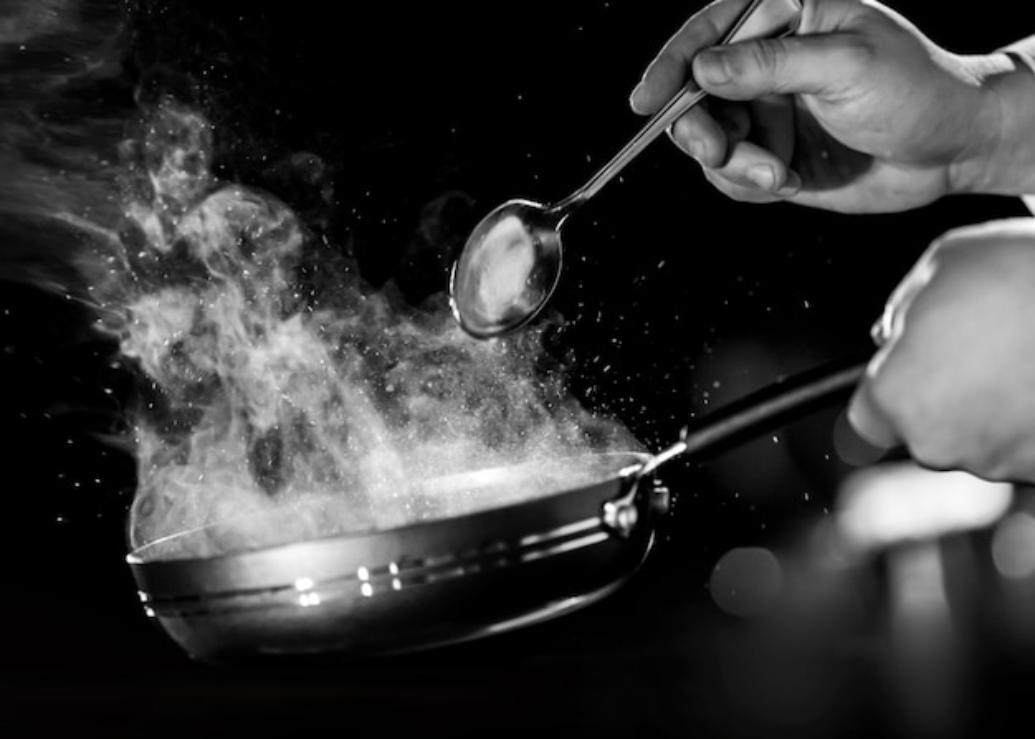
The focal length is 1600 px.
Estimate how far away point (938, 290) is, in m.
0.62
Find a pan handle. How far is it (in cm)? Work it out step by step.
Location: (741, 425)
Edges: (602, 511), (870, 352)
Size in pixels = sqrt((870 - 602)^2 + (511 - 352)^2) = 312 px
Physical size: about 12.2 cm
Depth = focal length * physical size / size in pixels = 1600 * 12.2 / 312 = 62.6 cm
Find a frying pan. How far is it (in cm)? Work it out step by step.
Location: (450, 554)
Edges: (172, 638), (857, 381)
Size in pixels = sqrt((857 - 172)^2 + (638 - 381)^2) = 732 px
Physical size: about 29.1 cm
Depth = focal length * physical size / size in pixels = 1600 * 29.1 / 732 = 63.6 cm
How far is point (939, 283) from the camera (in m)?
0.62
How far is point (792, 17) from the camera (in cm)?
84.2
